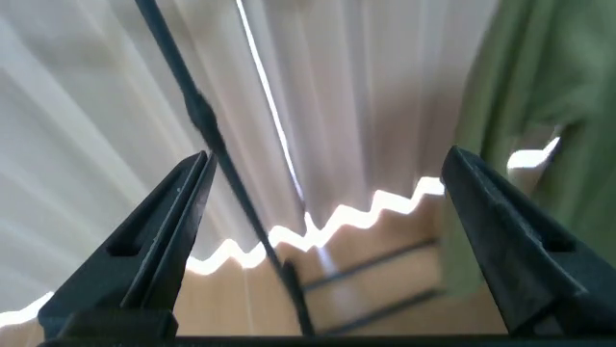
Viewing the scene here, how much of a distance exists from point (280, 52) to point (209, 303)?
80.3 cm

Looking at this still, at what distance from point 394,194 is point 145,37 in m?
0.815

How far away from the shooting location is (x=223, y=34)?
56.3 centimetres

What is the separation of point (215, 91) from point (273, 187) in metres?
0.328

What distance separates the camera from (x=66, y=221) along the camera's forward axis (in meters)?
0.788

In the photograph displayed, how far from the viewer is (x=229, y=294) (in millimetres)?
1006

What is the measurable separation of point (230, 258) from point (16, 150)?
654 mm

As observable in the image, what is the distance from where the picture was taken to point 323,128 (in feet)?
2.520

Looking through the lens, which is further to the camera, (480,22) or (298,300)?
(298,300)

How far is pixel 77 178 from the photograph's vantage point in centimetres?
70.9

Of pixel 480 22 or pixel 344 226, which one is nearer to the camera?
pixel 480 22

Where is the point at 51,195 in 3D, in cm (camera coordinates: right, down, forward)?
(-59.7, 5.4, 72.4)

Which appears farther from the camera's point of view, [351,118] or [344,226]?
[344,226]

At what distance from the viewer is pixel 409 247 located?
3.326 ft

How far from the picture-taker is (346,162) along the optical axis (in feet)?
2.853

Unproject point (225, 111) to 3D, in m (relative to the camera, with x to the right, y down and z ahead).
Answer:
(-0.176, -0.133, 0.683)

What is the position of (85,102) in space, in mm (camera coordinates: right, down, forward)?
(-423, -133, 593)

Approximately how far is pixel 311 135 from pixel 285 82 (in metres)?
0.161

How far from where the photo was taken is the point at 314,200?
0.956 metres

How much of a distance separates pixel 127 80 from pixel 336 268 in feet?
2.548

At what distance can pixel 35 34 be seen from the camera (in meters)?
0.496
